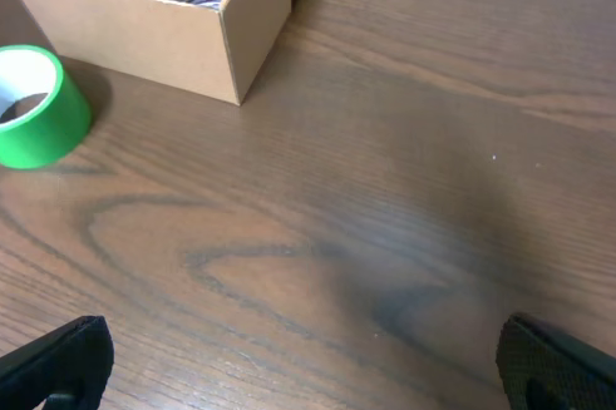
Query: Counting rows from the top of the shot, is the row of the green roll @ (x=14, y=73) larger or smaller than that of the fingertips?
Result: smaller
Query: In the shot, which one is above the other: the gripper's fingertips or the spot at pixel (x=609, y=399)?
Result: the gripper's fingertips
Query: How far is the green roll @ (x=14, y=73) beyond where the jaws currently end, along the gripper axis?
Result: 10.9 inches
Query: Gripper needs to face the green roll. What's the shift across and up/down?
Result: 9.6 inches left / 1.0 inches up
